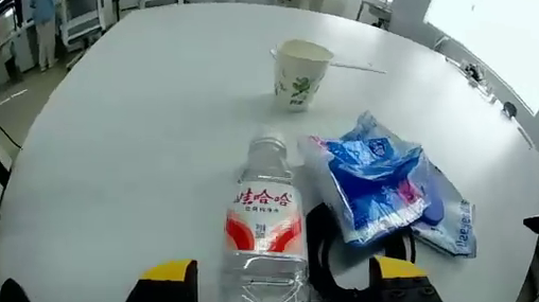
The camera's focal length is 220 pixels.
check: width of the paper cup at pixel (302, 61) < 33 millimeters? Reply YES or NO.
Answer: NO
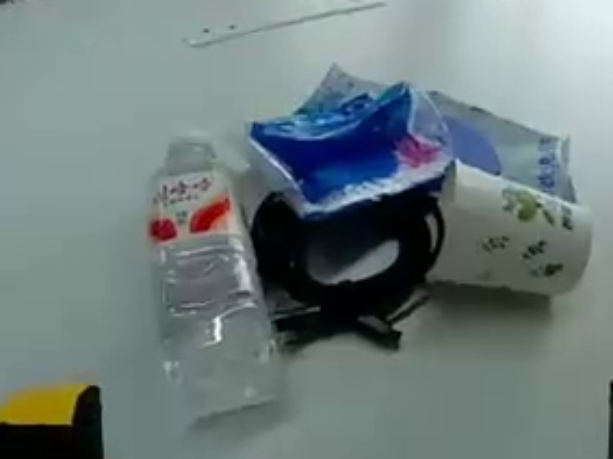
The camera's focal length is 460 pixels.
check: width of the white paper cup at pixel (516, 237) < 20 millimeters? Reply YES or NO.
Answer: NO
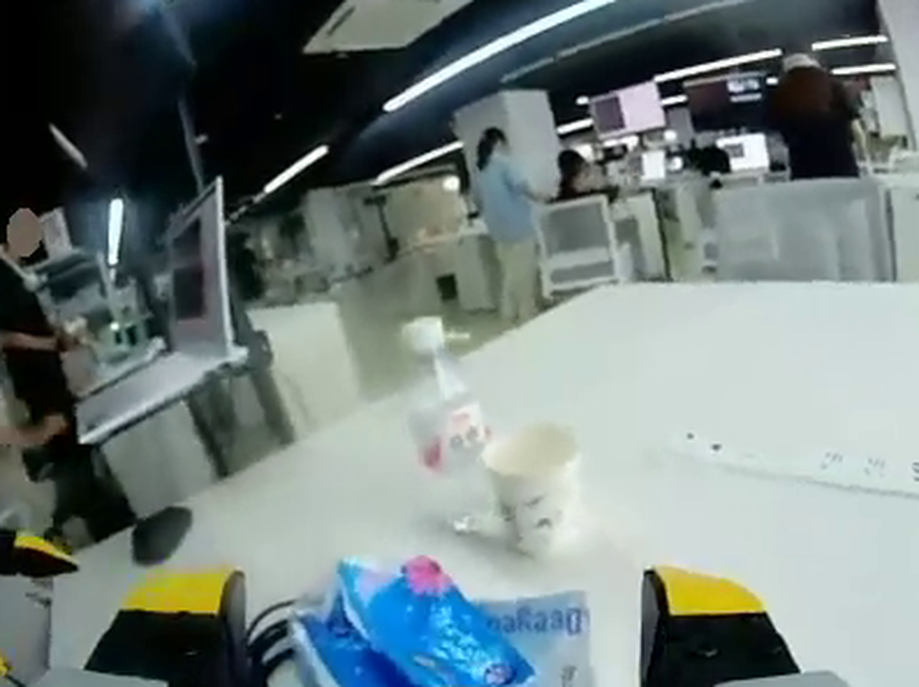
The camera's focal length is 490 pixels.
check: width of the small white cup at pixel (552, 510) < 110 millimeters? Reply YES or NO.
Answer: YES
